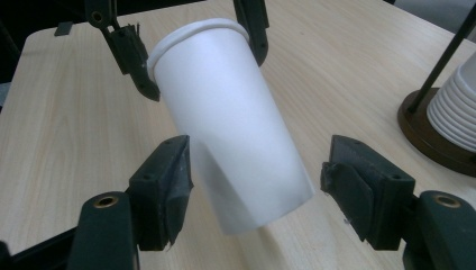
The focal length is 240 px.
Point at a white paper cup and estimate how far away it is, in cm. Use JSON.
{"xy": [203, 70], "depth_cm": 10.7}
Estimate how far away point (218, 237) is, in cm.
17.5
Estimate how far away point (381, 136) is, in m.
0.231
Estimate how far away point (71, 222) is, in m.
0.185
